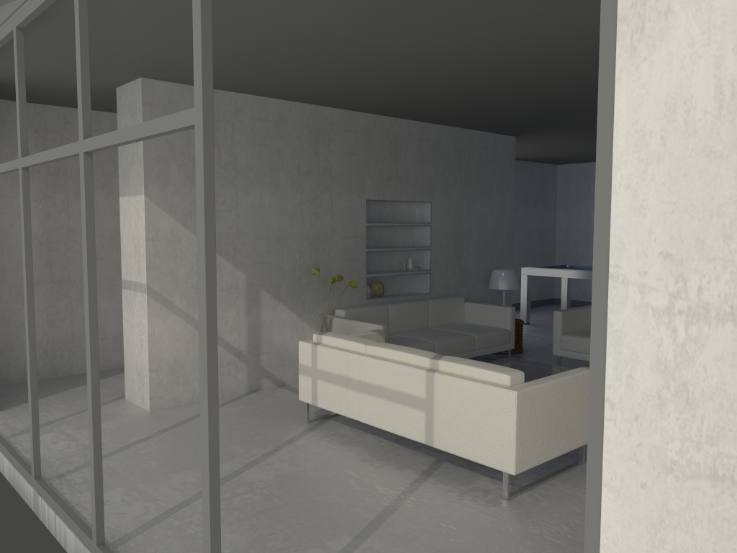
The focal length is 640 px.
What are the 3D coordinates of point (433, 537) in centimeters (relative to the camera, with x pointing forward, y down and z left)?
(292, 119, -30)

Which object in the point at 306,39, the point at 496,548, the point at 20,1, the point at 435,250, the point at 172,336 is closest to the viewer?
the point at 496,548

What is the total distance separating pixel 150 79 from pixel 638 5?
14.6 feet

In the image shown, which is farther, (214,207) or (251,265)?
(251,265)

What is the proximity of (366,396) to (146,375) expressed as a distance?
187cm

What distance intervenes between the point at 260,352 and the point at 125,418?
1.25 m

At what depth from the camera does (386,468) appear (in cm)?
375

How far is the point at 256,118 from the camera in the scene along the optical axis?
5.35 m

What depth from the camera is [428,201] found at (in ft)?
22.3

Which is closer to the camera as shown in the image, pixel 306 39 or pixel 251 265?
pixel 306 39

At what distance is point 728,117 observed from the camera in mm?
802

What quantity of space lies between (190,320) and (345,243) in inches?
67.2

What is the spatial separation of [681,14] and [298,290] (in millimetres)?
5031

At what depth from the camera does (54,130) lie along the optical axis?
5820 millimetres

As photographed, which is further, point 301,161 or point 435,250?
point 435,250

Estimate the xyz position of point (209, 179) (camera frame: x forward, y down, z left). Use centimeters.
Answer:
(186, -28, 46)

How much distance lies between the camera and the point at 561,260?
11.4 m

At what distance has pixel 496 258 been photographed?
7650 millimetres

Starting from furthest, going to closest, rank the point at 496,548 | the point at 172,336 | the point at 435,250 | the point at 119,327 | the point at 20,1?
the point at 435,250
the point at 119,327
the point at 172,336
the point at 20,1
the point at 496,548

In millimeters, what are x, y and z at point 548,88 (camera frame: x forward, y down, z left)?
(5012, -1478, -1416)

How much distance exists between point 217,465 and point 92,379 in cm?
103

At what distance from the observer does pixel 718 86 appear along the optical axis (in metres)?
0.81

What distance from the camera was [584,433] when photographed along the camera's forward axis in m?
3.69
